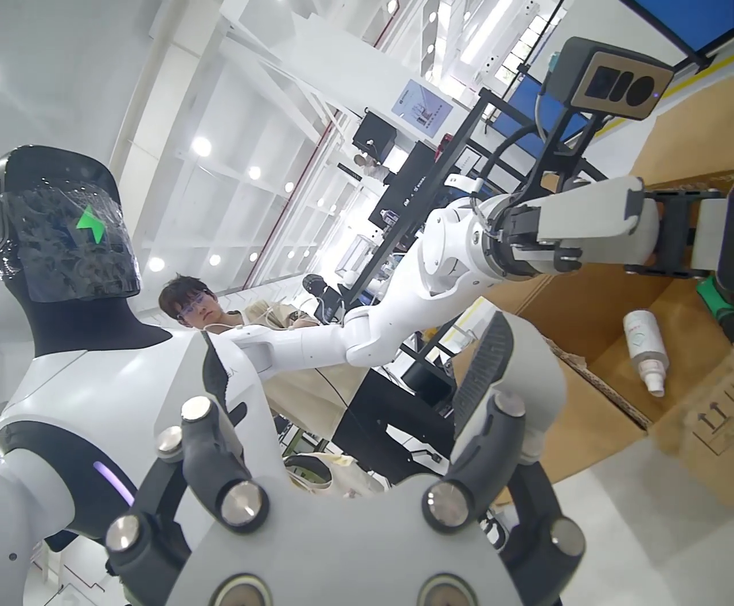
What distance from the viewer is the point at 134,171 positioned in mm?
2987

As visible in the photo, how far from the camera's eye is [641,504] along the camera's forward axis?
263mm

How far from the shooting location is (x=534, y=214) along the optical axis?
0.528 ft

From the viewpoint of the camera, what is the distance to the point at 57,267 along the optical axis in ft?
1.038

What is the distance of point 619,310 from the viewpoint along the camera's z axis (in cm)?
40.5

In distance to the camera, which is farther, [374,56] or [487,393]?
[374,56]

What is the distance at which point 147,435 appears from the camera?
0.286m

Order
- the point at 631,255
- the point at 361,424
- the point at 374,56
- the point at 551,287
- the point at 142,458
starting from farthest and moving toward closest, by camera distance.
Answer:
the point at 374,56 > the point at 361,424 > the point at 551,287 > the point at 142,458 > the point at 631,255

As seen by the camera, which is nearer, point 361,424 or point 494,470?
point 494,470

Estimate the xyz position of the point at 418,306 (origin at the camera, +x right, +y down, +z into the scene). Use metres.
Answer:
(0.076, 0.008, 0.362)

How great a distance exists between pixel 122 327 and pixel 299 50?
3.835 m

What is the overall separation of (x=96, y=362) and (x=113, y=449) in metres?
0.113

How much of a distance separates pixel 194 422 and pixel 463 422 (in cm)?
7.7

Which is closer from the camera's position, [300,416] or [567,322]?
[567,322]

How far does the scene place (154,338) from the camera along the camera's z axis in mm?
390

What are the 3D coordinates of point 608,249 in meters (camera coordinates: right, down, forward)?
(0.146, -0.031, 0.153)

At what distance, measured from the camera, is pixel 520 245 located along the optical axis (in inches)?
7.27

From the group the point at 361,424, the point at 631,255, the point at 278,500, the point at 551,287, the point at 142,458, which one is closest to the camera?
the point at 278,500

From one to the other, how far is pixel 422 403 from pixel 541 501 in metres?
1.248

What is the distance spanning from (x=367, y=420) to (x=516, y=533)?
1.148 m

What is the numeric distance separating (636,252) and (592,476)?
1.109 feet

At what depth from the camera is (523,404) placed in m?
0.073

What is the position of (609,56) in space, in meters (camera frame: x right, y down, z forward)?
(0.145, -0.143, 0.140)
